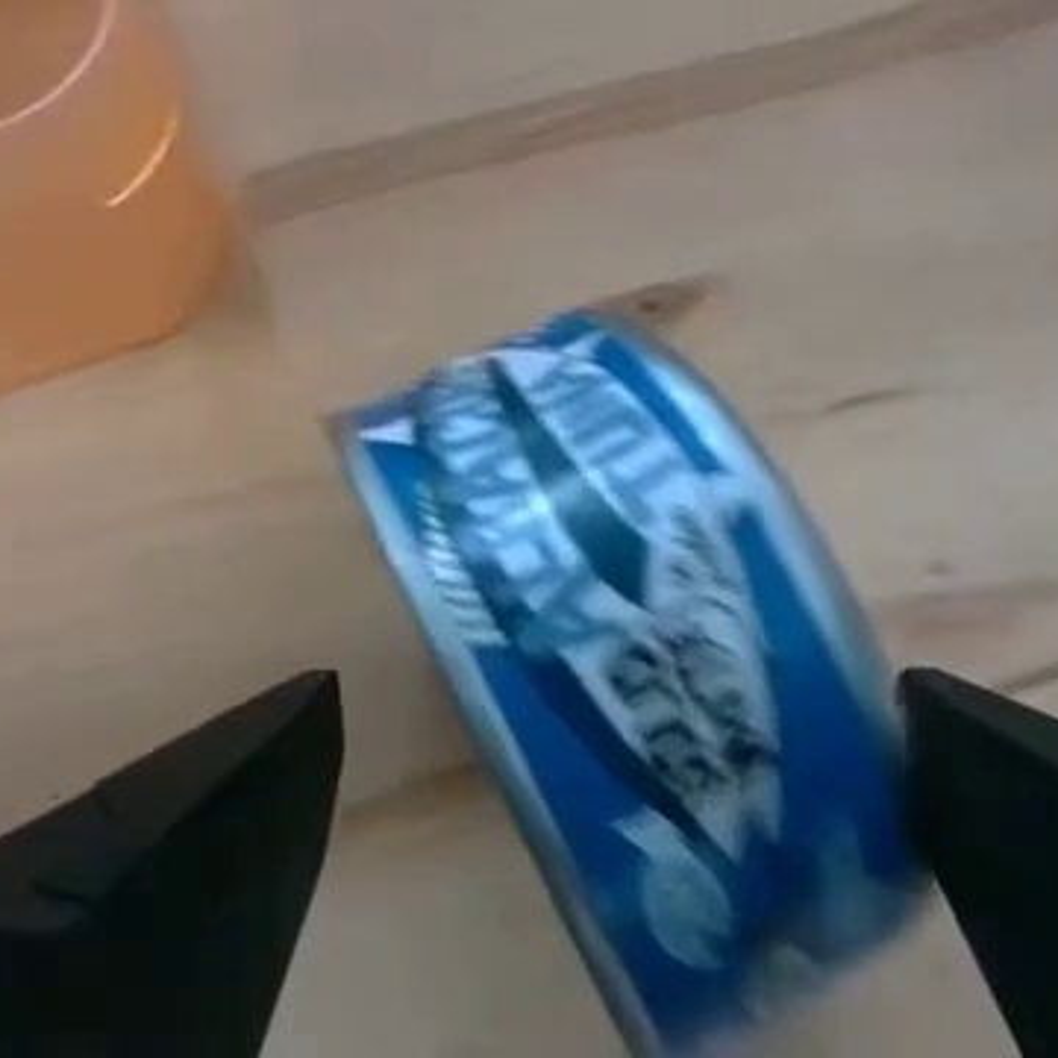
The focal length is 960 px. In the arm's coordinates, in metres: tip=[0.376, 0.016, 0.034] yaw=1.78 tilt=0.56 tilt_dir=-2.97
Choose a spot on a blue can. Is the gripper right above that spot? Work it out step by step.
Blue can: at (624, 677)
Going straight down, the gripper lands at: (625, 704)
Offset right in the picture ≈ -0.004 m
Offset up in the picture ≈ 0.001 m
Picture right, in the arm's axes = (cos(yaw), sin(yaw)) = (cos(1.78), sin(1.78)) = (-0.208, 0.978)
Picture up, in the arm's axes = (-sin(yaw), cos(yaw)) = (-0.978, -0.208)
Move = offset right × picture right + offset up × picture up = -0.004 × (-0.208, 0.978) + 0.001 × (-0.978, -0.208) = (0.000, -0.004) m
Goal = tip + move = (0.376, 0.016) + (0.000, -0.004) = (0.376, 0.012) m
Distance to move = √(0.000² + (-0.004)²) = 0.004 m
Lined up (within 0.02 m)? 0.004 < 0.02, so yes
